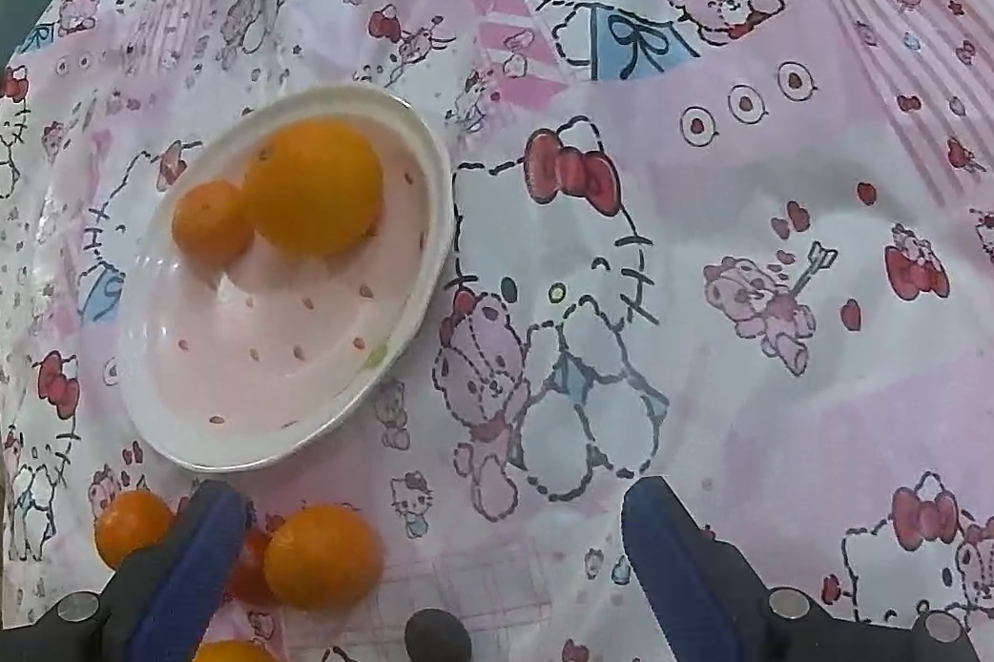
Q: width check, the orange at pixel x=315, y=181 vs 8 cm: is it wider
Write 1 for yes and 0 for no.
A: 0
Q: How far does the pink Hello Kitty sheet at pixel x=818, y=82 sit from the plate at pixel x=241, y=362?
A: About 28.1 cm.
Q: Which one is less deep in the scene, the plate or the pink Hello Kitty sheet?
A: The pink Hello Kitty sheet.
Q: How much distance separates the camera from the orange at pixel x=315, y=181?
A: About 23.1 cm.
